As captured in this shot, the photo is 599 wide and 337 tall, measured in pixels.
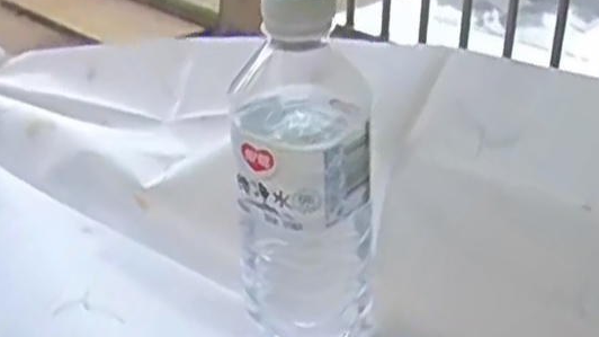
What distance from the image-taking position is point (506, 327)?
1.454 feet

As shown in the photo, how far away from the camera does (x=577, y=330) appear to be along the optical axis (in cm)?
41.9

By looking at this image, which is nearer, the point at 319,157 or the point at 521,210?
the point at 319,157

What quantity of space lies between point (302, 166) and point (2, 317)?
22.5 cm

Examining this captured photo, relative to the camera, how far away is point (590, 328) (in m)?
0.414

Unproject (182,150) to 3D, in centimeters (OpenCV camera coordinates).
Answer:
(-8.3, -1.3, 63.0)

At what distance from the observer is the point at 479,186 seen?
0.452m

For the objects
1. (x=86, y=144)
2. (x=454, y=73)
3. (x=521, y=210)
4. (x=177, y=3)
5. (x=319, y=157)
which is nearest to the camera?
(x=319, y=157)

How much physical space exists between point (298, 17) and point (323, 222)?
9.6 cm

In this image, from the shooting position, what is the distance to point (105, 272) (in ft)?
1.738

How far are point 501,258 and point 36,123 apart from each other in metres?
0.389

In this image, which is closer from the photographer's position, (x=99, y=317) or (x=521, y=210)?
(x=521, y=210)

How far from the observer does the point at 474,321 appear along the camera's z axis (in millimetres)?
456

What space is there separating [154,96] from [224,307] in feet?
0.798

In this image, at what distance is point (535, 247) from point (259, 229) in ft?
0.454

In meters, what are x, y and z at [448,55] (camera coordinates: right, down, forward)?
(0.083, -0.062, 0.481)

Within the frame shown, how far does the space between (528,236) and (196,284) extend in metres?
0.209

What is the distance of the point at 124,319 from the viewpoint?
49.4 cm

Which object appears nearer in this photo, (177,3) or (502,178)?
(502,178)

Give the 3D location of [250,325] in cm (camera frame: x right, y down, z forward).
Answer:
(-2.8, 8.9, 49.9)

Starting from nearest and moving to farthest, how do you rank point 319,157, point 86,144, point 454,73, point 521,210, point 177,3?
point 319,157
point 521,210
point 454,73
point 86,144
point 177,3

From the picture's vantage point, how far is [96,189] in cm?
61.1

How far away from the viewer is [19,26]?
2.656 metres
